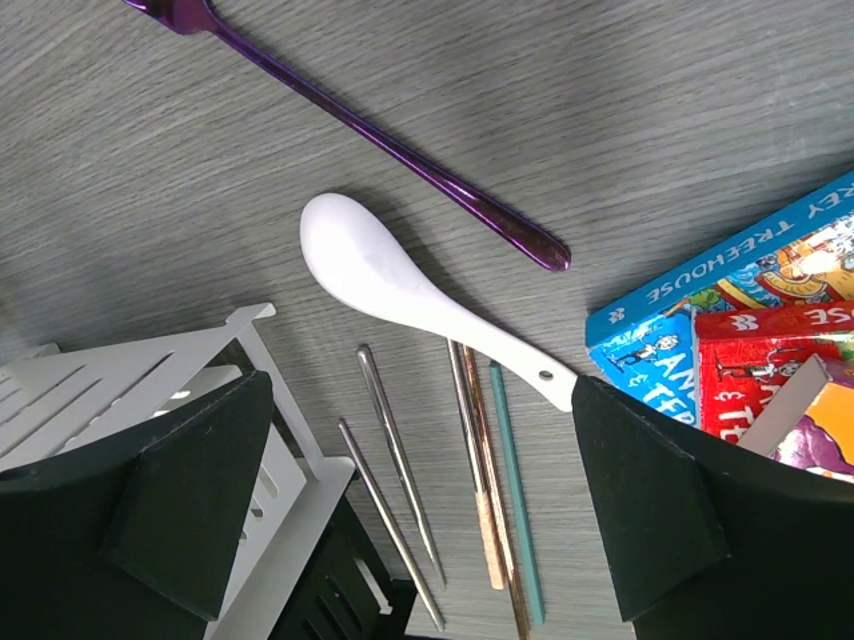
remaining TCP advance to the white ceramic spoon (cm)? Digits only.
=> 6.2
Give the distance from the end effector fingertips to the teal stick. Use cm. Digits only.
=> 15.1
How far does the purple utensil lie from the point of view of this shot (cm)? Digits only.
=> 18.7
